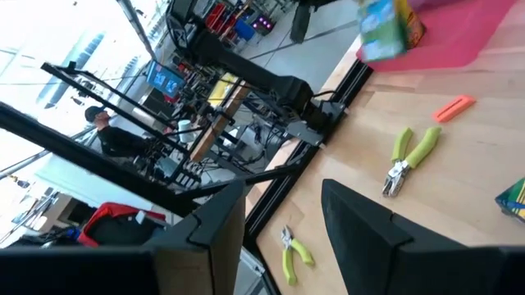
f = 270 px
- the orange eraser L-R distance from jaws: right 0.305 metres
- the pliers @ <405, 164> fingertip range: 0.388 metres
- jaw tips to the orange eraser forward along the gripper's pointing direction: 0.316 metres
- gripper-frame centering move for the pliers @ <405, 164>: right 0.222 metres; down 0.123 metres
